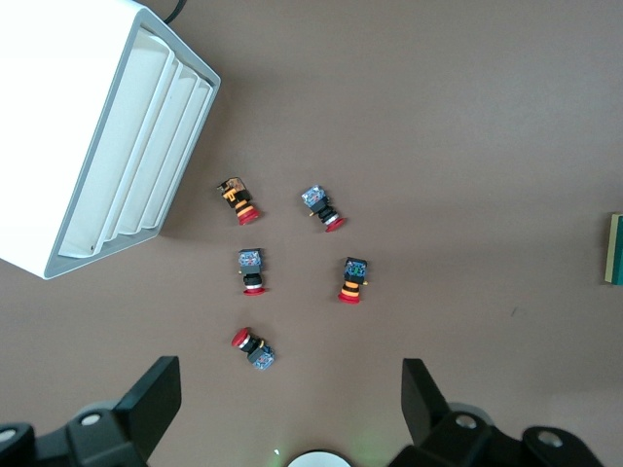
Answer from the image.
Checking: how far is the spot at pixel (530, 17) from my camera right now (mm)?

596

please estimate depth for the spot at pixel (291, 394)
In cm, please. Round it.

71

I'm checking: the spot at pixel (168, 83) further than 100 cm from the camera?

no

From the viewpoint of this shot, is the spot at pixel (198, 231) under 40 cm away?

no

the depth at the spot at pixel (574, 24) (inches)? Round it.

24

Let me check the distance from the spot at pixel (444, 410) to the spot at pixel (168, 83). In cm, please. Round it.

46

